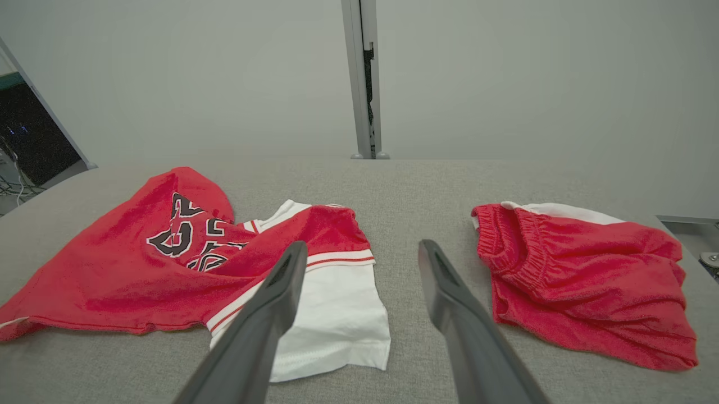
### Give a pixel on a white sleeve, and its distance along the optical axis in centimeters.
(x=331, y=315), 21 cm

